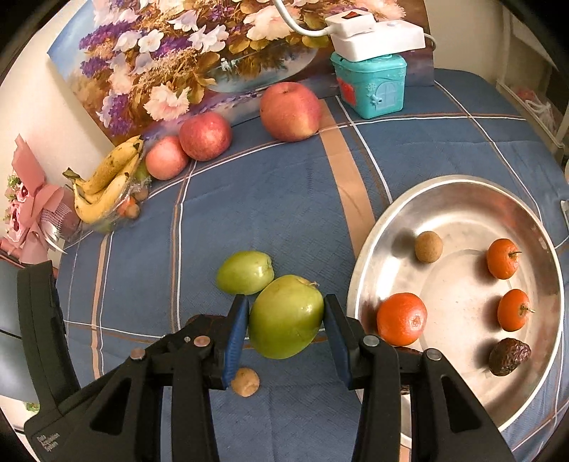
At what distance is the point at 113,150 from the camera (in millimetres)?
239

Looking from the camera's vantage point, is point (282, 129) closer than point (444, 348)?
No

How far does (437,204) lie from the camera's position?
0.502 feet

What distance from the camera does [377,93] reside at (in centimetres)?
19.7

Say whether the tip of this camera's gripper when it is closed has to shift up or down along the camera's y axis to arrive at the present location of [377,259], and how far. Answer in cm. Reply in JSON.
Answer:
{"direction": "up", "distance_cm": 2.5}

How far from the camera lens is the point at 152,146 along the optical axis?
0.280 meters

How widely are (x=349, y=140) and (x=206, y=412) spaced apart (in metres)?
0.260

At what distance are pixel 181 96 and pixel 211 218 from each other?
0.693 feet

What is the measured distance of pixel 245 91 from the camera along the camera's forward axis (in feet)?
0.858

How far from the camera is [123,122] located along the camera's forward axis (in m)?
0.260

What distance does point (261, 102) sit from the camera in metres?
0.217

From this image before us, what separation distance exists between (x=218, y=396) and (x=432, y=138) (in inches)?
14.24

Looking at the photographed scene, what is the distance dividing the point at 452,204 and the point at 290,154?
0.603 feet

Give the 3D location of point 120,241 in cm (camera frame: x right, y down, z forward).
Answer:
(-28.1, -0.5, 29.9)

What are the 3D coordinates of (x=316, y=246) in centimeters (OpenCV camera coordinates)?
(2.8, 0.2, 18.8)

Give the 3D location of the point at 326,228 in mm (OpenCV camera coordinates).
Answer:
(38, -14, 190)

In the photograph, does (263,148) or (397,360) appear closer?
(397,360)

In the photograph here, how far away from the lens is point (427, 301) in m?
0.145

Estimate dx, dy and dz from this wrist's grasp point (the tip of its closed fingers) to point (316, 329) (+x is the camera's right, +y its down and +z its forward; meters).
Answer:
(0.016, 0.009, -0.021)

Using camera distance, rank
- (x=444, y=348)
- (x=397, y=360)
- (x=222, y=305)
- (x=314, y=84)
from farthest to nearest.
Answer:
1. (x=314, y=84)
2. (x=222, y=305)
3. (x=444, y=348)
4. (x=397, y=360)

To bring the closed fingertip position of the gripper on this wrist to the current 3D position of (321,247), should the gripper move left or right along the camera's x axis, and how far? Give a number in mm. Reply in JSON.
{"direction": "right", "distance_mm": 32}

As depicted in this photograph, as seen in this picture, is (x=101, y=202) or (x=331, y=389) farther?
(x=101, y=202)

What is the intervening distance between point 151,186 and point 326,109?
30.9 cm

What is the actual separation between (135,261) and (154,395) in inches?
10.73

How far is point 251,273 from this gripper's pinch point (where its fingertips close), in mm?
51

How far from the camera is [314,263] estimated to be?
0.604 feet

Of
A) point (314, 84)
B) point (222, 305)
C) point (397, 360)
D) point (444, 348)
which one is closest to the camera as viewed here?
point (397, 360)
